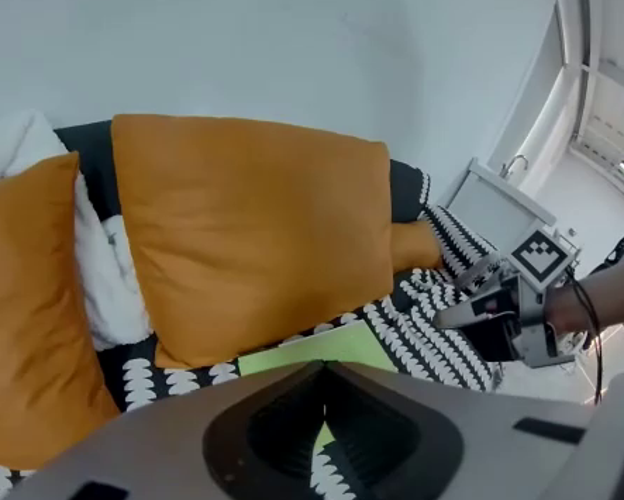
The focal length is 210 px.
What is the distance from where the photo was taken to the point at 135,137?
225mm

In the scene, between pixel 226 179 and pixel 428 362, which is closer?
pixel 226 179

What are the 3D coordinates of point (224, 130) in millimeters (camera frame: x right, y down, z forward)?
(-125, -173, 274)

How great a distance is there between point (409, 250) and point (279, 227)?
1.490 feet

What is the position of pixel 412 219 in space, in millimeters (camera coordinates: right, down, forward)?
(365, -116, 733)

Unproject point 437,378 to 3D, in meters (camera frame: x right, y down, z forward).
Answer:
(0.267, 0.271, 0.368)

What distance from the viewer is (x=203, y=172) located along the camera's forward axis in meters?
0.26

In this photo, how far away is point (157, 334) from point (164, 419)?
12.06 inches

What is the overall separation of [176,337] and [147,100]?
15.90 inches

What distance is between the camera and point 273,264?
0.30 meters

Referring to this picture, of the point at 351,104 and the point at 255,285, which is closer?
the point at 255,285

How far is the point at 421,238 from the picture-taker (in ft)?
2.12

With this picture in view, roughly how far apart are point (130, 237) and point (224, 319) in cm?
17.7

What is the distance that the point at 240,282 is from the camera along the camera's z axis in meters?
0.28

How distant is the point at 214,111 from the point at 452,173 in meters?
1.05

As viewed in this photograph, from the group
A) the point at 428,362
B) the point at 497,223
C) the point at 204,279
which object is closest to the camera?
the point at 204,279

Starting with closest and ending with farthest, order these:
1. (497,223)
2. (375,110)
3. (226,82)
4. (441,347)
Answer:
(226,82) → (441,347) → (375,110) → (497,223)

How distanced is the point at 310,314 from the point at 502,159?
5.642 ft

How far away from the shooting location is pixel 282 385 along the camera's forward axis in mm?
79

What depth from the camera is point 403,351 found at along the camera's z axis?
1.302 ft

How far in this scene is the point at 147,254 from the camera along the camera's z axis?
245 millimetres

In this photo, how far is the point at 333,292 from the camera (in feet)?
1.17

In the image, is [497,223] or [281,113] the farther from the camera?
[497,223]
